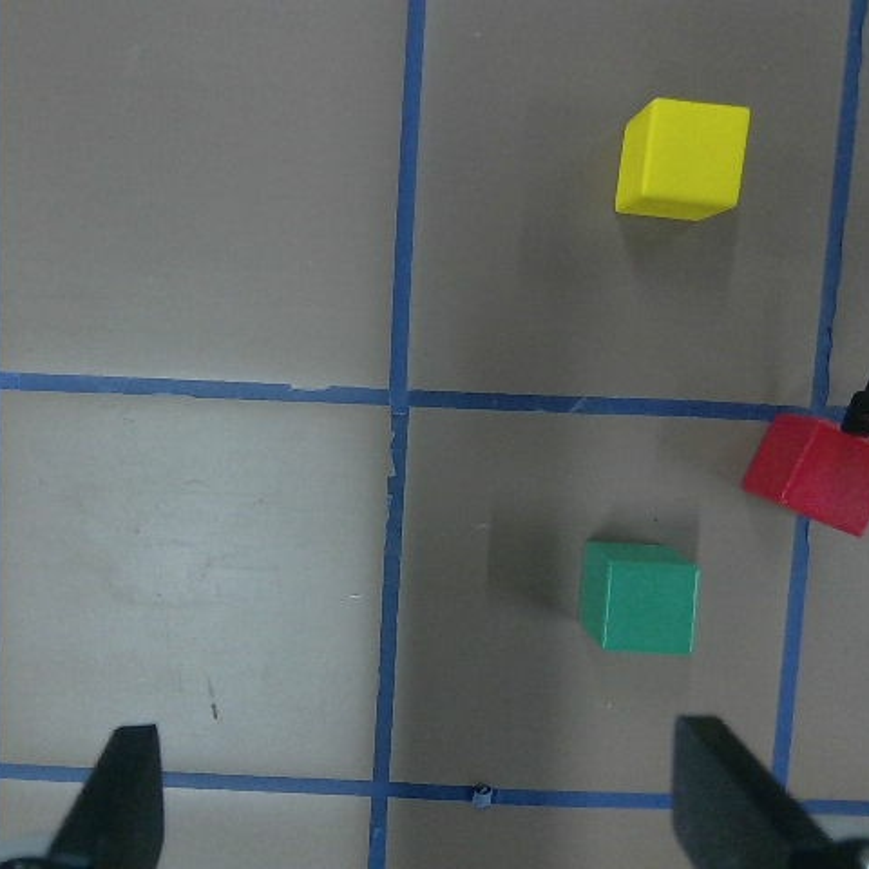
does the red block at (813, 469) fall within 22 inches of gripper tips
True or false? true
